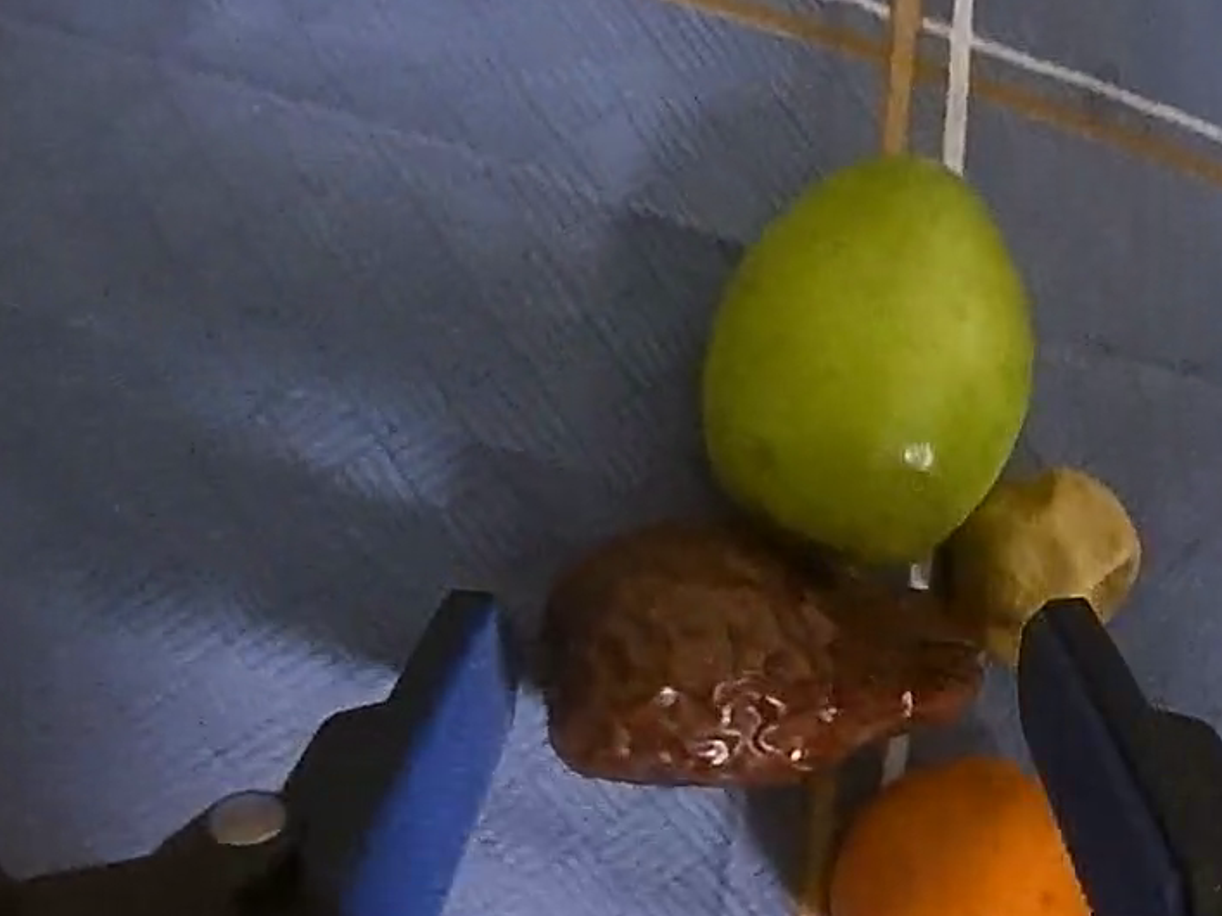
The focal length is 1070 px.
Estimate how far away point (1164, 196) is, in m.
0.168
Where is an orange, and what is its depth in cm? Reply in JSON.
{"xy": [960, 904], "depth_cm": 11.1}
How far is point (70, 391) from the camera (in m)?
0.117
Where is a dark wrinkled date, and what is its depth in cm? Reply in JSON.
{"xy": [700, 655], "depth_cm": 10.4}
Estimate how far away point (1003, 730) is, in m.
0.145
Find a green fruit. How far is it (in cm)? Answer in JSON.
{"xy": [873, 327], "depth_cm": 11.6}
